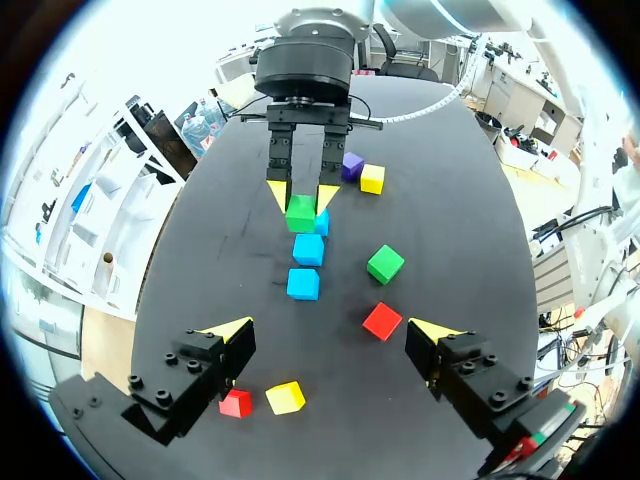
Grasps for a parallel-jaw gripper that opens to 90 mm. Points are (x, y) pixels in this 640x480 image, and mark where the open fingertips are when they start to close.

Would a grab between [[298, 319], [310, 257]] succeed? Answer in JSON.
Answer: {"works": false, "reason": "blocked"}

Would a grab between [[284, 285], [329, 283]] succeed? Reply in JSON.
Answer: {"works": true}

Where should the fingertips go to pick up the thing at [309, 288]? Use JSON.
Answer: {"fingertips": [[285, 287], [328, 288]]}

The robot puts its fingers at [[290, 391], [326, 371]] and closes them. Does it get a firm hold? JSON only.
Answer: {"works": false, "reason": "finger_hits_object"}

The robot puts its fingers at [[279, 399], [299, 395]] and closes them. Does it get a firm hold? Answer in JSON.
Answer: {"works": false, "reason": "too_narrow"}

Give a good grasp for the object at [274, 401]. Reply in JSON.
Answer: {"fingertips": [[267, 400], [311, 390]]}

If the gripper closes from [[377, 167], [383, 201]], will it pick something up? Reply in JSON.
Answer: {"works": true}

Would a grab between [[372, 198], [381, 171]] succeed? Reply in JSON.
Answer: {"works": true}

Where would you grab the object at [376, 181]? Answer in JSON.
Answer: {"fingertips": [[368, 203], [385, 168]]}

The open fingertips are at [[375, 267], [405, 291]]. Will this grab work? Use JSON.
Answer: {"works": false, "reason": "finger_hits_object"}

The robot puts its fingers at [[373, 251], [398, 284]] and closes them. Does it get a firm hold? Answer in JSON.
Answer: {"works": true}

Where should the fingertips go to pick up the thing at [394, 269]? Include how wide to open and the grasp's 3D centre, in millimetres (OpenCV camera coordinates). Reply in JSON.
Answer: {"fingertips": [[355, 265], [412, 275]], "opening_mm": 71, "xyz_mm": [65, 31, 245]}

